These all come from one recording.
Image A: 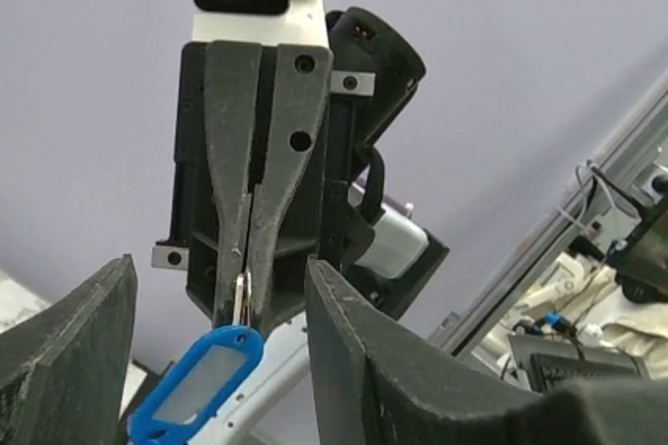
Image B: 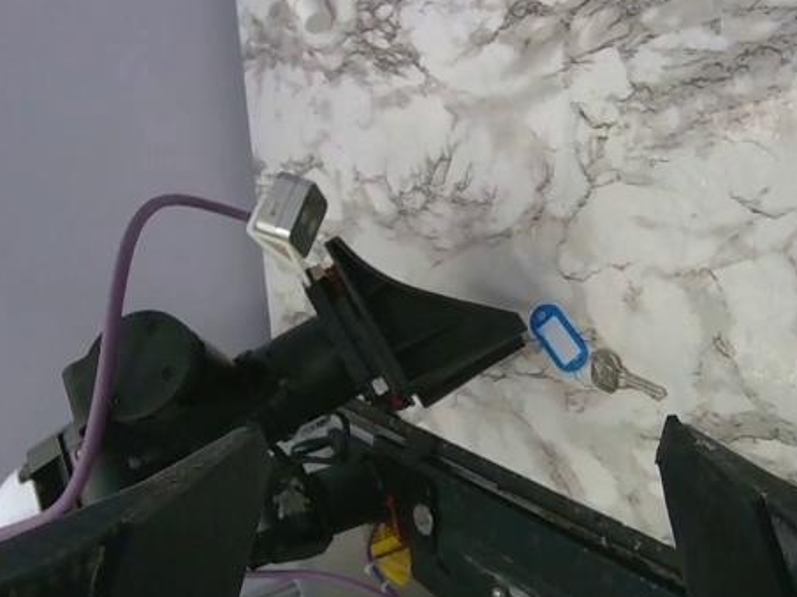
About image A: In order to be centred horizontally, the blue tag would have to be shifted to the right.
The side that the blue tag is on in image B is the right.
